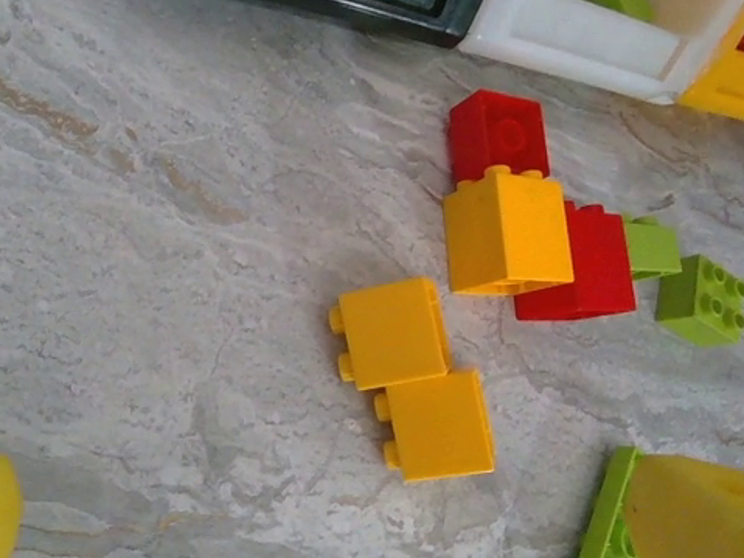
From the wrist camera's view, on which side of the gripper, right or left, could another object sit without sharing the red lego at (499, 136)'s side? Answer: Left.
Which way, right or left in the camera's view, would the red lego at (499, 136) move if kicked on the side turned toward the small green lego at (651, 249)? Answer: Left.
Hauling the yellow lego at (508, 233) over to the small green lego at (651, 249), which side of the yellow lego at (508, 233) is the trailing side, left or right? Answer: Left.
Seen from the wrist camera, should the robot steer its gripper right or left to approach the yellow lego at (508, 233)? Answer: Right.
